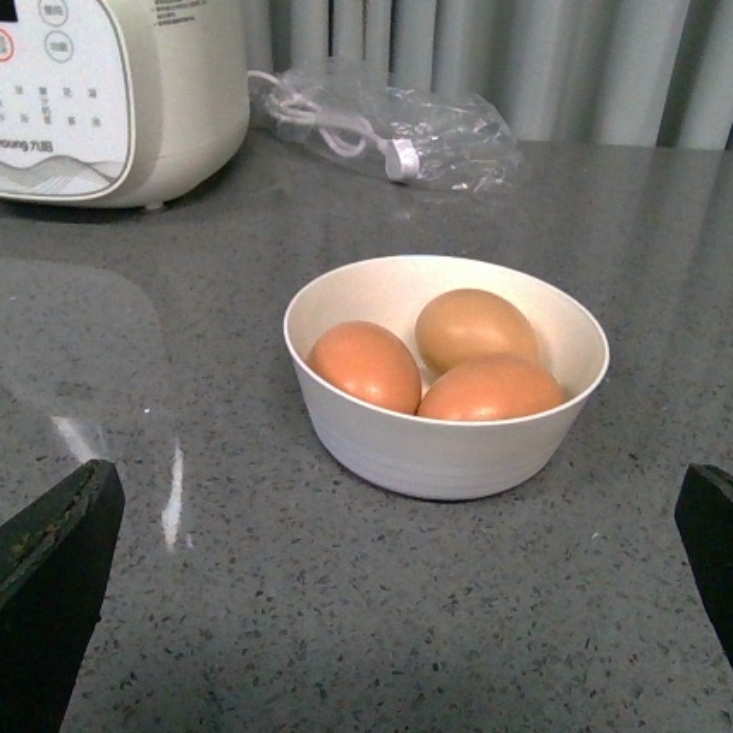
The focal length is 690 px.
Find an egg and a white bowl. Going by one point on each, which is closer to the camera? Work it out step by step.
Egg: at (358, 355), depth ≈ 24.7 cm
White bowl: at (405, 453), depth ≈ 22.0 cm
Compare the depths: 22.0 < 24.7
Closer to the camera: white bowl
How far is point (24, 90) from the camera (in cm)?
39.6
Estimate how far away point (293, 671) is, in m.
0.187
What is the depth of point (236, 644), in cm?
19.3
